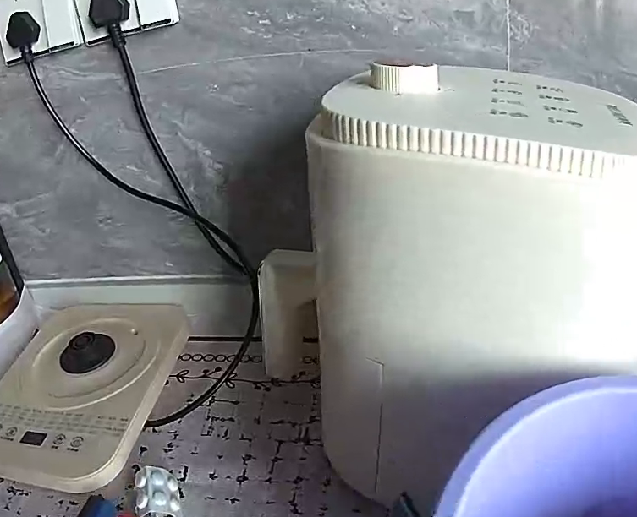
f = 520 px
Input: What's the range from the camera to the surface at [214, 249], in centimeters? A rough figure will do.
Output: 49 centimeters
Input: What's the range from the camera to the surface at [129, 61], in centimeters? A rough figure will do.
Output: 40 centimeters
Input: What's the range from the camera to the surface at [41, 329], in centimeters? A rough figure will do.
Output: 50 centimeters
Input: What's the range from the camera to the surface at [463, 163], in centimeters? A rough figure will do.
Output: 20 centimeters
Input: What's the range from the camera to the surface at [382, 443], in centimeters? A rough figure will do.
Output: 29 centimeters
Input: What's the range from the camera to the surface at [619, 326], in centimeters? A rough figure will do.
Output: 21 centimeters
